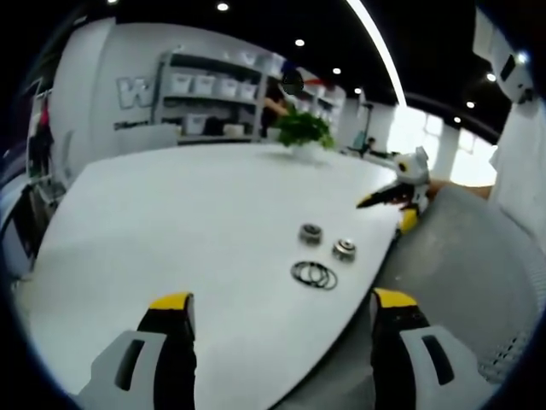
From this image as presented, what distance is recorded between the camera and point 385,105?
3.822 metres

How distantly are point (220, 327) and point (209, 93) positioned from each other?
241.6 centimetres

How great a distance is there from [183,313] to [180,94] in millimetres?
2271

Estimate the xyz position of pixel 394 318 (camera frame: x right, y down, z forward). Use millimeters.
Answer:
(60, 56, 68)

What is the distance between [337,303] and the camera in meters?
0.194

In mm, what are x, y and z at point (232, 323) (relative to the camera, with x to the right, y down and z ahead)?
(-47, 115, 155)

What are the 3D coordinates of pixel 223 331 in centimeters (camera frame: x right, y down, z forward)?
(-5.4, 12.0, 14.3)

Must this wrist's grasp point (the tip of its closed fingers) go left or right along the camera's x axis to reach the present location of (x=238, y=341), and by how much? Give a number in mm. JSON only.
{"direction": "left", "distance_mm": 42}

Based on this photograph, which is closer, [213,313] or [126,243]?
[213,313]

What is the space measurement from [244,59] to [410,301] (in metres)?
2.789

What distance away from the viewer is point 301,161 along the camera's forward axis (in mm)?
977

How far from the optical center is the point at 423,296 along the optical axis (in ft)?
0.517

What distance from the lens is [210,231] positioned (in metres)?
0.290

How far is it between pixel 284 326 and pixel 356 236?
9.75 inches

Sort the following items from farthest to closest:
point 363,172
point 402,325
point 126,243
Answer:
point 363,172 > point 126,243 > point 402,325

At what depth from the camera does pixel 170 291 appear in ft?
0.551

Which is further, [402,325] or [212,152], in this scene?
[212,152]

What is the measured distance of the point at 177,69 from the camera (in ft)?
5.447

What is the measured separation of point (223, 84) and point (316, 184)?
207.9 cm

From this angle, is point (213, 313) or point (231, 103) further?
point (231, 103)

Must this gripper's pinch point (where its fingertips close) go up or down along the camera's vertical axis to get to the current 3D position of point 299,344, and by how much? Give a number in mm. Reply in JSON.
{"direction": "down", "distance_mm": 74}

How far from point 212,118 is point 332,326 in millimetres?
2606

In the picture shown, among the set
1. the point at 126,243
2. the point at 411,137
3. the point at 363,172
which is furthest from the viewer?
the point at 411,137

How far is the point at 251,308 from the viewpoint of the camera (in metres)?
0.175

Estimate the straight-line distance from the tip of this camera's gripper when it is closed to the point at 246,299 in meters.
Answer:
0.091

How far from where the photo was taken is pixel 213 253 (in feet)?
0.800

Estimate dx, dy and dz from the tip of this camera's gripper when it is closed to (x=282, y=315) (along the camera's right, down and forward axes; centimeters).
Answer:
(0.1, 5.5, 5.7)
